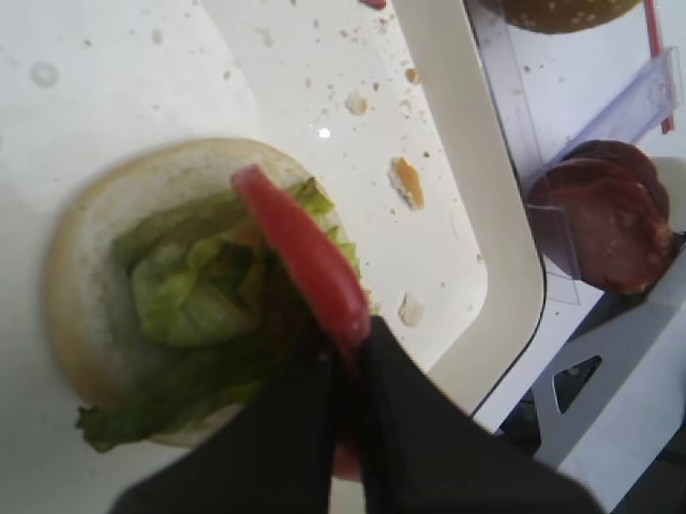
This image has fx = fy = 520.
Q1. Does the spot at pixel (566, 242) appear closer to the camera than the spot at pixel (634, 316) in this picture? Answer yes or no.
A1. yes

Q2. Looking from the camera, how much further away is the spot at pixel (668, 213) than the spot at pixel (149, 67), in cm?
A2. 8.3

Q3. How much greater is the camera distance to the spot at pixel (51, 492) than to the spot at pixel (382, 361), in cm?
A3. 5.0

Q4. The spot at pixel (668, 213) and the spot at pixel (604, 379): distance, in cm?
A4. 20.2

